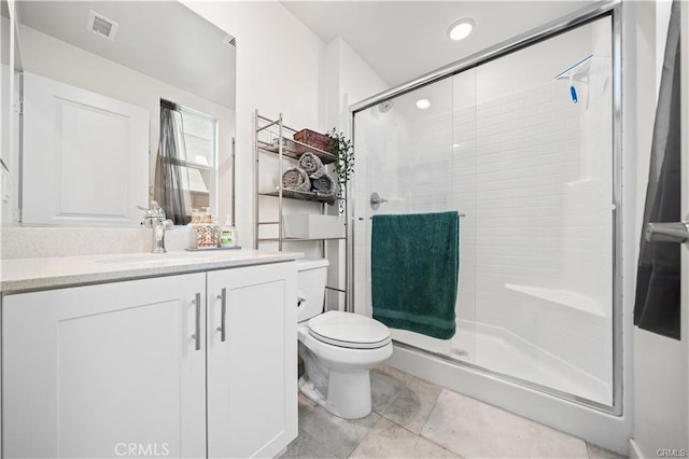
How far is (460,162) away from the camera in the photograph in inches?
68.7

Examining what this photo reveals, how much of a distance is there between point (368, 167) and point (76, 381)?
1783 millimetres

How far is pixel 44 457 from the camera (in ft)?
1.75

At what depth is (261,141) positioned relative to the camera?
1.56 meters

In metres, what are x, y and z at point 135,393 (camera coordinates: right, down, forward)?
(-0.51, 0.40, 0.64)

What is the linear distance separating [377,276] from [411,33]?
5.79ft

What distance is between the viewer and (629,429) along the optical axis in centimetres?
105

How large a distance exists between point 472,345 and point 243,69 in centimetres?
221

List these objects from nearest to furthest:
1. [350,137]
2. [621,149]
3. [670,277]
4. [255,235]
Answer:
[670,277]
[621,149]
[255,235]
[350,137]

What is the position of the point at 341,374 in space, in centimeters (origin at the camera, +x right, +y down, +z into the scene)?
(-1, 71, 129)

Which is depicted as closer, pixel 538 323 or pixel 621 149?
pixel 621 149

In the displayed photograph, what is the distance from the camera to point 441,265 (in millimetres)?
1485

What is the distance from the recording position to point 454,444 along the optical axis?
110 cm

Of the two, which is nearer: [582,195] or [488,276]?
[582,195]

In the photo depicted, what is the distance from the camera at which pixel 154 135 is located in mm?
1155

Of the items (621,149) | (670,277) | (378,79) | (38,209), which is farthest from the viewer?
(378,79)

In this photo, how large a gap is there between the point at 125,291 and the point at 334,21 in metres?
2.05

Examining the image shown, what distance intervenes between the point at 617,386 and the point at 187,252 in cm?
193

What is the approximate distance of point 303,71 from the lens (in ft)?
6.15

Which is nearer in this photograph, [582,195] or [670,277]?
[670,277]

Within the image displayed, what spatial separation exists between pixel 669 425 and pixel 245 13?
260 centimetres

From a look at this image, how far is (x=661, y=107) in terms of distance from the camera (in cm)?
68

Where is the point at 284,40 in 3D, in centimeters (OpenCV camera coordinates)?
(-40, -126, 173)
